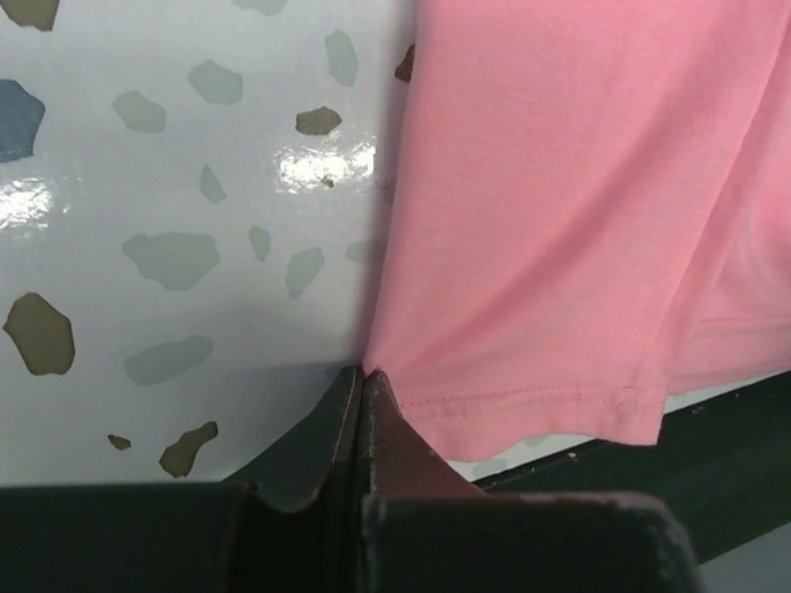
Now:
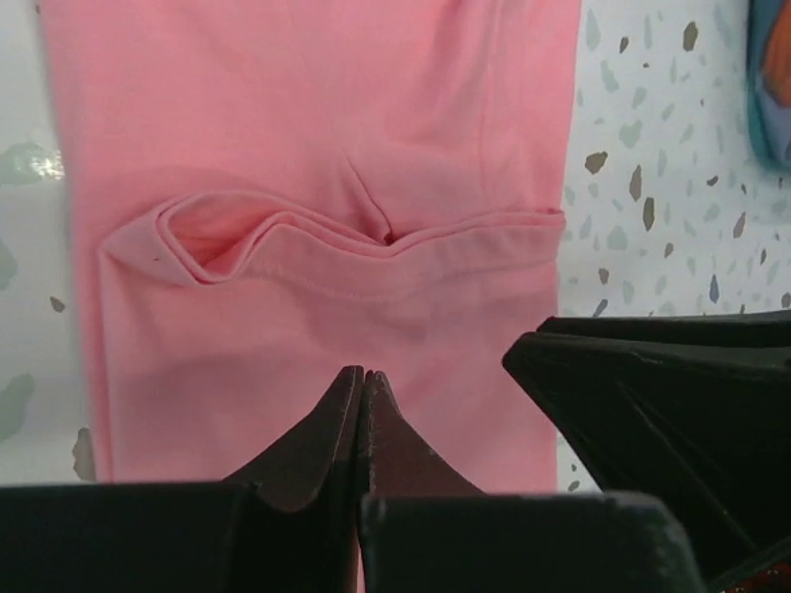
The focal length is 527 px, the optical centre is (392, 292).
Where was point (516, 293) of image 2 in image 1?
out of view
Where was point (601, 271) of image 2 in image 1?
out of view
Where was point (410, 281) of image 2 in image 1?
out of view
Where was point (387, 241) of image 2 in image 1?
out of view
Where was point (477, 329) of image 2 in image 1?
out of view
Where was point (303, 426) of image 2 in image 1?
on the gripper
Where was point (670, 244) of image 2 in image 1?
out of view
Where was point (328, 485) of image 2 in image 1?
on the gripper
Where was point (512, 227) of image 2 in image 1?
out of view
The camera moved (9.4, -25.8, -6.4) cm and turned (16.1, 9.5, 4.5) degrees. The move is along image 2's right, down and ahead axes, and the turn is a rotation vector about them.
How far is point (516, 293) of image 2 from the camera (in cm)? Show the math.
In image 1: out of view, so can't triangulate
Estimated depth ≈ 26.3 cm
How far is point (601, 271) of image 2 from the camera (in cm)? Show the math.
In image 1: out of view, so can't triangulate
Estimated depth ≈ 30.5 cm
